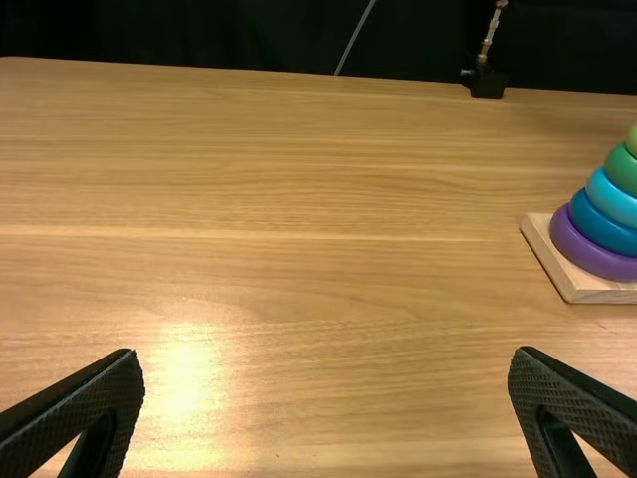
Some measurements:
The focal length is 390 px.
| measured depth of the spot at pixel (229, 348) | 9.3 inches |
| camera-to-spot at pixel (444, 335) distance | 10.0 inches |
| estimated depth of the spot at pixel (448, 339) | 9.9 inches |
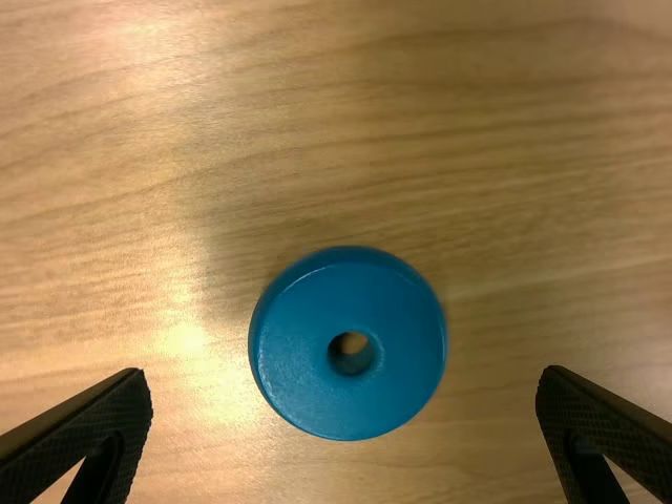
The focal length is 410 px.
| measured depth of the spot at pixel (575, 267) | 6.0 inches |
| camera-to-spot at pixel (147, 251) distance | 5.6 inches |
| estimated depth of the spot at pixel (379, 202) | 5.7 inches |
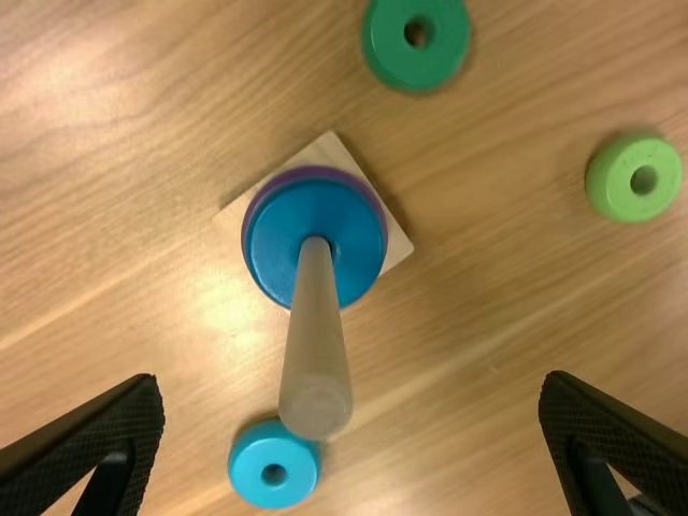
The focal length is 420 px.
| measured depth of the spot at pixel (255, 366) | 10.9 inches |
| camera-to-spot at pixel (662, 32) distance | 9.6 inches |
| estimated depth of the spot at pixel (419, 223) | 10.3 inches |
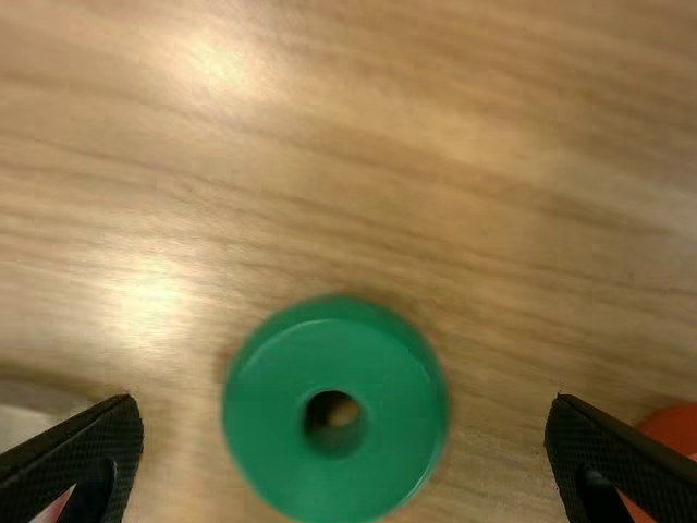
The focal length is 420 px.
| measured depth of the spot at pixel (342, 154) | 4.6 inches |
| camera-to-spot at pixel (174, 80) distance | 4.6 inches |
| estimated depth of the spot at pixel (355, 402) | 4.6 inches |
